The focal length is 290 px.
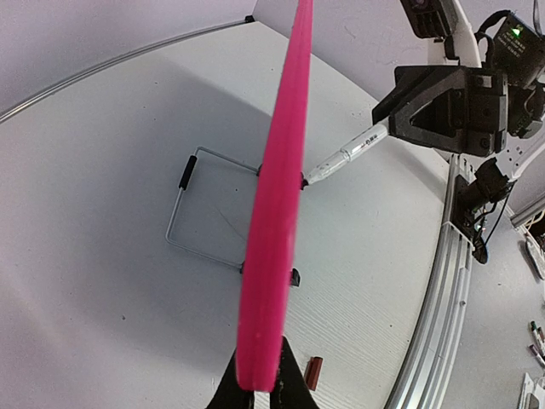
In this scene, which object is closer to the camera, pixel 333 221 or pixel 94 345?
pixel 94 345

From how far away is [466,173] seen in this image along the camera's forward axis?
27.18 inches

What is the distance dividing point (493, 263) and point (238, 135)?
65.4 cm

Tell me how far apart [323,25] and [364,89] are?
22.3 centimetres

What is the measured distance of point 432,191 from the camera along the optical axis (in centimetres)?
59.8

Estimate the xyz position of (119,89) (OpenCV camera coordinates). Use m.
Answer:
(-0.261, -0.195, 0.449)

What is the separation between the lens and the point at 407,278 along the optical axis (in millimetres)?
431

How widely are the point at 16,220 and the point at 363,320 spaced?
1.585 feet

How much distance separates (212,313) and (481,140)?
315 mm

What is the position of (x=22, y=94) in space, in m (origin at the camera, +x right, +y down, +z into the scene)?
(-0.425, -0.184, 0.360)

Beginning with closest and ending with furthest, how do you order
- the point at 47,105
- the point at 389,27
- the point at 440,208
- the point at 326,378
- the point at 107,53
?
the point at 326,378 → the point at 47,105 → the point at 107,53 → the point at 440,208 → the point at 389,27

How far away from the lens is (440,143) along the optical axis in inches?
7.23

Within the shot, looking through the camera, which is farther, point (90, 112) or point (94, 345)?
point (90, 112)

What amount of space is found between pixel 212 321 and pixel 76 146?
31.2 cm

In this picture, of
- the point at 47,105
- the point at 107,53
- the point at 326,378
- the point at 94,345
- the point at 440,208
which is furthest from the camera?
the point at 440,208

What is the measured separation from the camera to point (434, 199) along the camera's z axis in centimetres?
58.3

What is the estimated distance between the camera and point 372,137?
16.8cm

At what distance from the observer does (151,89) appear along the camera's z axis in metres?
0.473

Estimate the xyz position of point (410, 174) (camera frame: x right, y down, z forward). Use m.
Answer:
(0.330, -0.056, 0.600)

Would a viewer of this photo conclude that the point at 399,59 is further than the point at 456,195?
Yes

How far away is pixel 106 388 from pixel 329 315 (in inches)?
11.15

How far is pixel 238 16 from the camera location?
2.500 ft

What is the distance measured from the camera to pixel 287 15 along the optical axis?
0.765 meters
